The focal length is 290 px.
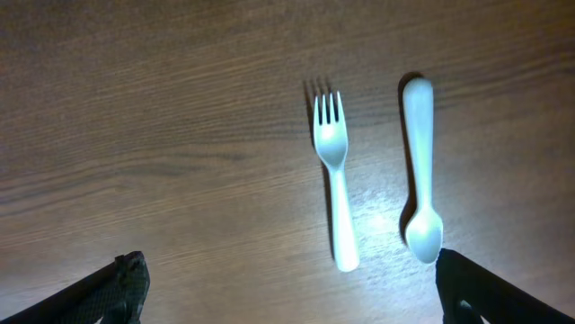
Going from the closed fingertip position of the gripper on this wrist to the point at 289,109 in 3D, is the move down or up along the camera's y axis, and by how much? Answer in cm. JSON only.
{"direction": "up", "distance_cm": 7.3}

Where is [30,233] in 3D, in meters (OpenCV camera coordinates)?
(-0.209, 0.059, 0.236)

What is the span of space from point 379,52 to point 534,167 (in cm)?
17.3

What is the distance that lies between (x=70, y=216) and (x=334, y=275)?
0.232 meters

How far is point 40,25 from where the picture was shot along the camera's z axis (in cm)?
18.8

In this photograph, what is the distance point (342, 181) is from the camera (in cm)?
22.9

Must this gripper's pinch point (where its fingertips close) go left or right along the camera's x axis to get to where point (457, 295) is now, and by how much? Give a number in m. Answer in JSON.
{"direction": "right", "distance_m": 0.050}

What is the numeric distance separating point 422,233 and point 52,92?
0.308 meters

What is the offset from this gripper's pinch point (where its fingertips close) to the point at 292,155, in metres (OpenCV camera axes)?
(0.006, -0.039, 0.134)

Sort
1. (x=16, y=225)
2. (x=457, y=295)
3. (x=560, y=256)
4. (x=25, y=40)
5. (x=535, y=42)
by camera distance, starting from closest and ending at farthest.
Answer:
(x=457, y=295) < (x=25, y=40) < (x=535, y=42) < (x=16, y=225) < (x=560, y=256)

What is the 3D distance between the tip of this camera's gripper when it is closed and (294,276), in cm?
18.8

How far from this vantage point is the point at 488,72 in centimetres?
21.7

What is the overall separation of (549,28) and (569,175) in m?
0.130

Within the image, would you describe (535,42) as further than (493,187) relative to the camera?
No

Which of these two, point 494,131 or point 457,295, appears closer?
point 457,295

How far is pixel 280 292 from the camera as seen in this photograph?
274 mm

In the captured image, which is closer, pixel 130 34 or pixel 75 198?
pixel 130 34

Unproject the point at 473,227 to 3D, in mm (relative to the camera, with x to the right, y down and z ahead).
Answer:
(172, 60, 264)

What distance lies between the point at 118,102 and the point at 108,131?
0.079ft

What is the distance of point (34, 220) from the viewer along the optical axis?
23.3 centimetres

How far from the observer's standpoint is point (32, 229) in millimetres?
235

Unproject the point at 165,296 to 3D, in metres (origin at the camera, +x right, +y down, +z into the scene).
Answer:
(-0.110, 0.125, 0.267)

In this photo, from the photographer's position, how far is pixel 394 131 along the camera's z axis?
8.98 inches

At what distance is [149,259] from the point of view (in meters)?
0.252

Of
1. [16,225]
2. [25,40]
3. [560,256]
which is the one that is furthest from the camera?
[560,256]

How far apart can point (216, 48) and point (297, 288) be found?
21.9 cm

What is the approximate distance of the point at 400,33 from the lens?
0.204m
